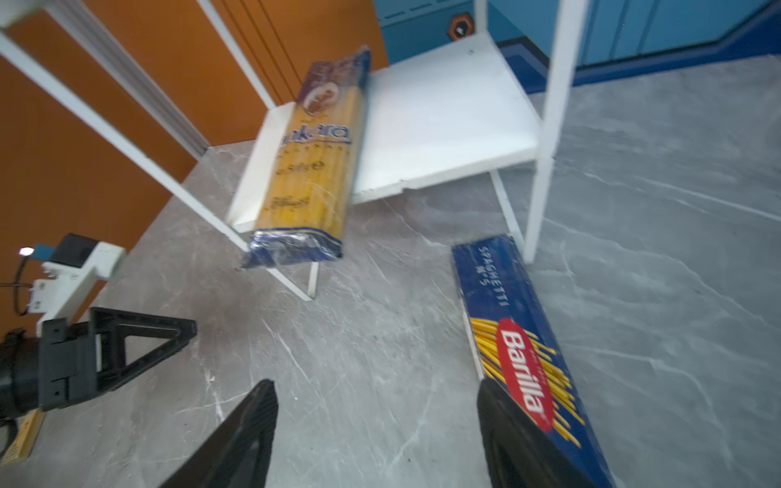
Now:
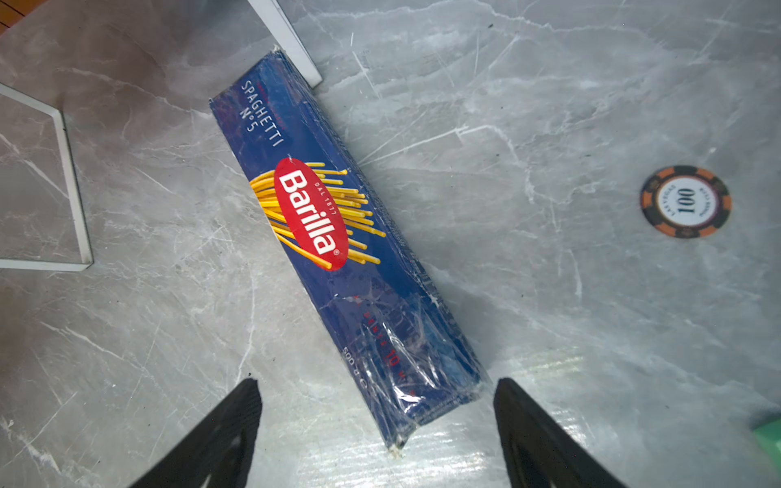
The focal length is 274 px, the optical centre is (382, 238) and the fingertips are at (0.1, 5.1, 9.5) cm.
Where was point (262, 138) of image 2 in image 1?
[491, 294]
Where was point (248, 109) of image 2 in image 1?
[483, 267]
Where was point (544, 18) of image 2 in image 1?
[755, 310]
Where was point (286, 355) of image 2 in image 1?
[446, 463]
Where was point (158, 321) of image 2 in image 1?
[346, 370]
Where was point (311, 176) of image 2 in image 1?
[527, 342]
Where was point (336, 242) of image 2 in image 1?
[544, 408]
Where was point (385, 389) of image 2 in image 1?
out of view
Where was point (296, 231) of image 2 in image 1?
[509, 379]
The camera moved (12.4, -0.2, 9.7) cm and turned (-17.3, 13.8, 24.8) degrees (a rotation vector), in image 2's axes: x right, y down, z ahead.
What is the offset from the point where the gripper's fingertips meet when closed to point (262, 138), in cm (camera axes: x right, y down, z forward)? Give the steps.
In image 1: (491, 294)
Lens distortion: small
Corrected for the turn = (491, 294) rotated by (17.3, -13.8, -24.8) degrees = (417, 177)
Disparity in x = 417 - 262 = 155 px
Pixels from centre = 417 - 382 = 35 px
Depth = (focal length * move right - pixels from centre * move ahead) / disparity = (274 * 12.4 - 35 * 9.7) / 155 = (3397.6 - 339.5) / 155 = 3058.1 / 155 = 19.7 cm
Right of the camera ~ -8.6 cm
Down from the camera ~ -6.7 cm
Offset = (right, down, depth) - fingertips = (-8.6, -6.7, 19.7) - (0.1, 5.1, 9.5) = (-8.7, -11.8, 10.2) cm
Between the fingers? no
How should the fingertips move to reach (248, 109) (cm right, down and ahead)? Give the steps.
In image 1: (483, 267)
Lens distortion: small
Corrected for the turn = (483, 267) rotated by (17.3, -13.8, -24.8) degrees = (402, 156)
Disparity in x = 402 - 248 = 154 px
Pixels from centre = 402 - 382 = 20 px
Depth = (focal length * move right - pixels from centre * move ahead) / disparity = (274 * 12.4 - 20 * 9.7) / 154 = (3397.6 - 194) / 154 = 3203.6 / 154 = 20.8 cm
Right of the camera ~ -10.1 cm
Down from the camera ~ -9.2 cm
Offset = (right, down, depth) - fingertips = (-10.1, -9.2, 20.8) - (0.1, 5.1, 9.5) = (-10.2, -14.3, 11.3) cm
Between the fingers? no
